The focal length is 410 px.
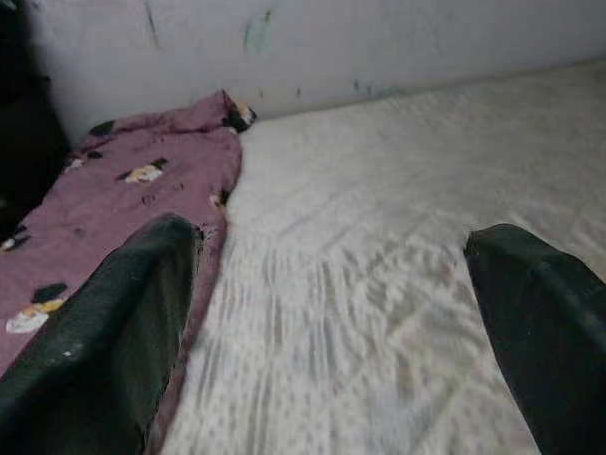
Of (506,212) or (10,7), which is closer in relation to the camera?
(506,212)

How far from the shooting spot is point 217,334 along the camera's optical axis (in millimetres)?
546

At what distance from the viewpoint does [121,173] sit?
1041 mm

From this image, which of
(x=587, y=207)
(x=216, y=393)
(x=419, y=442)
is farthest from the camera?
(x=587, y=207)

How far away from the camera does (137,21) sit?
1.19 m

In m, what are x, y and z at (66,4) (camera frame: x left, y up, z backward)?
(0.683, 0.644, -1.159)

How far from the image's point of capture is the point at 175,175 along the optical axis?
3.176 feet

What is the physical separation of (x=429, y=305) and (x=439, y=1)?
1050 millimetres

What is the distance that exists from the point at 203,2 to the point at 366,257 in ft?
3.19

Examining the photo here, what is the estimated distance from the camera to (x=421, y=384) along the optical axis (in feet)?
1.41

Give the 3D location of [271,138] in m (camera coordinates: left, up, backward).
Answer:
(0.091, 0.255, -1.163)

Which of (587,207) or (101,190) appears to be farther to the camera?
(101,190)

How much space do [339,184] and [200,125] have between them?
53.6 cm

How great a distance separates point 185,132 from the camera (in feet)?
3.89

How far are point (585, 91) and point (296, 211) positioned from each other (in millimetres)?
871

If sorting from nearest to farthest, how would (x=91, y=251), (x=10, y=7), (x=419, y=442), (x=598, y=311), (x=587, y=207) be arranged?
(x=598, y=311), (x=419, y=442), (x=587, y=207), (x=91, y=251), (x=10, y=7)

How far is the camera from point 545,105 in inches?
40.50

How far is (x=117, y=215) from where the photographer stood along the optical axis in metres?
0.85

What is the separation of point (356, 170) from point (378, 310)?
1.412 feet

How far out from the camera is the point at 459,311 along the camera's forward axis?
1.645 ft

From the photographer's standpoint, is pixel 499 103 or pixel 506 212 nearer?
pixel 506 212

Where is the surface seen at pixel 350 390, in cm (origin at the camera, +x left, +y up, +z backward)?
(-5.1, -17.5, -43.8)

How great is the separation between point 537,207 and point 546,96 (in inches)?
23.49
